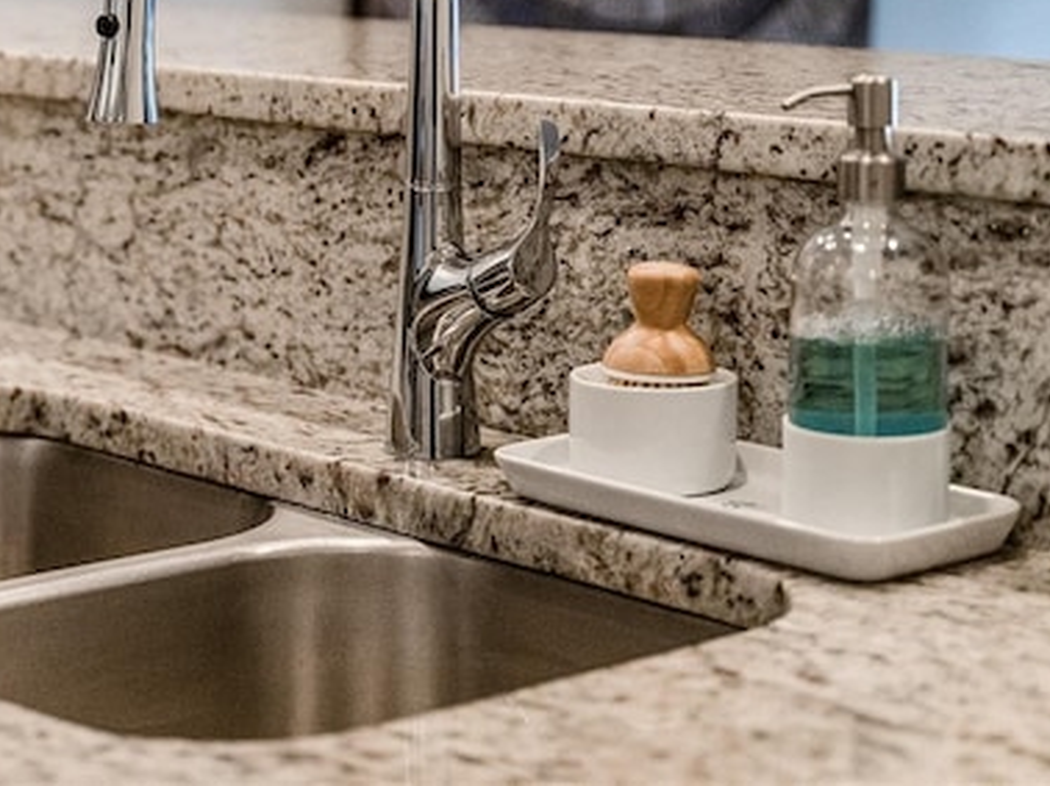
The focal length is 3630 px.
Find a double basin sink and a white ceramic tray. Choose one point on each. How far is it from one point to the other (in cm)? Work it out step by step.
Double basin sink: at (118, 584), depth ~ 174.1 cm
White ceramic tray: at (762, 517), depth ~ 160.4 cm
Difference in the image plane ~ 29.5 cm
Depth difference = 174.1 - 160.4 = 13.7 cm
Straight-line distance = sqrt(difference in the image plane**2 + depth difference**2) = sqrt(29.5**2 + 13.7**2) = 32.5 cm
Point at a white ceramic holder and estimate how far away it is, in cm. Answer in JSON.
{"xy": [654, 429], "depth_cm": 166.9}
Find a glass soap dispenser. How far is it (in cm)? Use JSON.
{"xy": [868, 348], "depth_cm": 156.6}
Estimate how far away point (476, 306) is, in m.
1.768
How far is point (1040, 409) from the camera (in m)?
1.627
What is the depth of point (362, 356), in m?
1.955
